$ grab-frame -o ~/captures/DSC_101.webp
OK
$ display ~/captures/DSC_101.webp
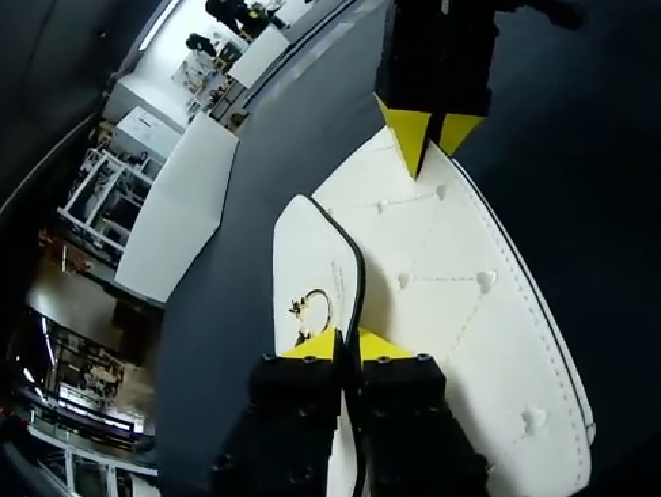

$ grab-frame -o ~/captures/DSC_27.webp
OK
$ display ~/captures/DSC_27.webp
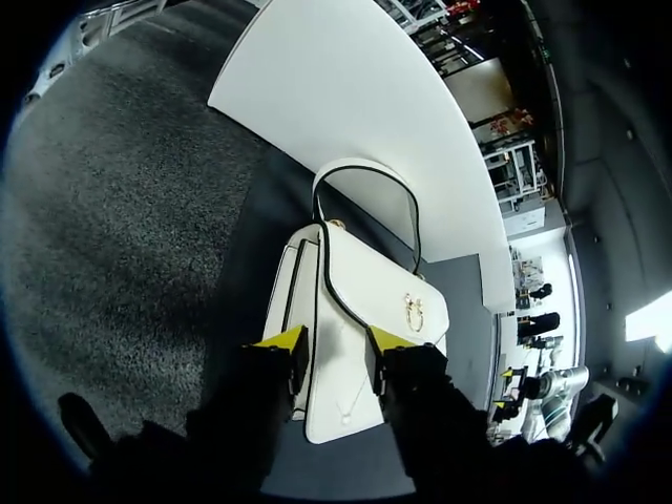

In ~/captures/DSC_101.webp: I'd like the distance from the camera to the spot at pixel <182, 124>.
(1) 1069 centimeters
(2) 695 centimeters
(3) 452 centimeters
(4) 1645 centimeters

(3) 452 centimeters

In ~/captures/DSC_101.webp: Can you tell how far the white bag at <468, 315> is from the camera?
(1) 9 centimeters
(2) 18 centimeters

(1) 9 centimeters

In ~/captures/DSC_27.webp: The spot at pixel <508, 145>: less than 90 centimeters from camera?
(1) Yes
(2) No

(2) No

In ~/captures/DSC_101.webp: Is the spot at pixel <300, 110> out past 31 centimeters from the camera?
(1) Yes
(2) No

(1) Yes

